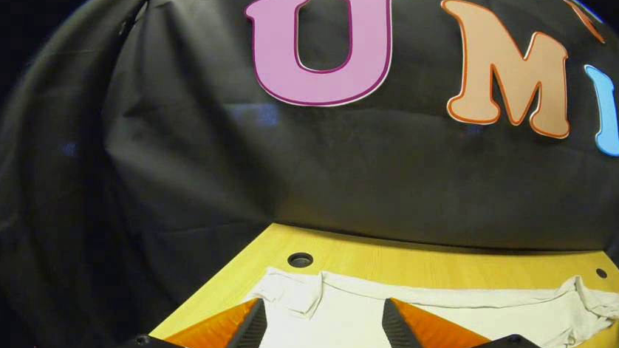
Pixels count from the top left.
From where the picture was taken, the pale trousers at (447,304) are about 29 cm away.
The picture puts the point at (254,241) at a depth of 53 cm.
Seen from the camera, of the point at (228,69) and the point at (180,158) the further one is the point at (180,158).
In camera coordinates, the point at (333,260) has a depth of 46 cm.
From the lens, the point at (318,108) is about 43 cm away.
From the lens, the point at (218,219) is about 58 cm away.
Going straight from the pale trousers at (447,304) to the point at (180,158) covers 67 cm.
